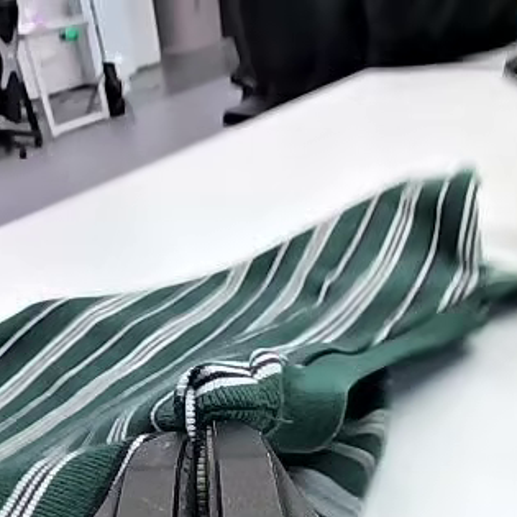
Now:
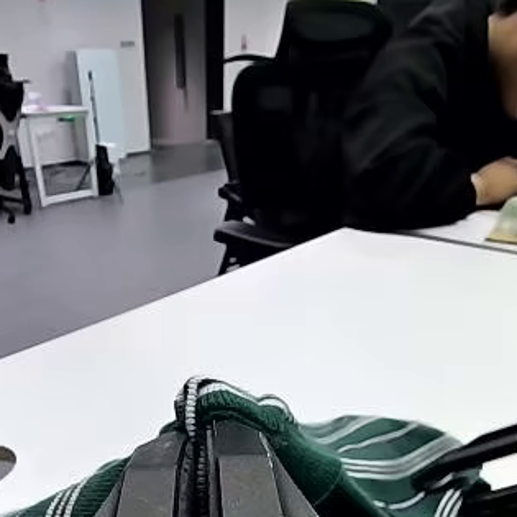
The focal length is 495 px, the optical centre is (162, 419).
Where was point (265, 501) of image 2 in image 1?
on the gripper
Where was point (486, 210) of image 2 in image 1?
out of view
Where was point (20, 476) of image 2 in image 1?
out of view
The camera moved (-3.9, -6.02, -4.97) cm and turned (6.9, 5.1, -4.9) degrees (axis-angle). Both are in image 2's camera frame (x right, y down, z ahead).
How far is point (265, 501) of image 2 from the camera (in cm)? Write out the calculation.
Same point in image 1: it moves with the camera, so can't triangulate
Estimated depth ≈ 7.0 cm
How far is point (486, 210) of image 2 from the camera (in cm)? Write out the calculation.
Same point in image 1: out of view, so can't triangulate
Estimated depth ≈ 89.0 cm
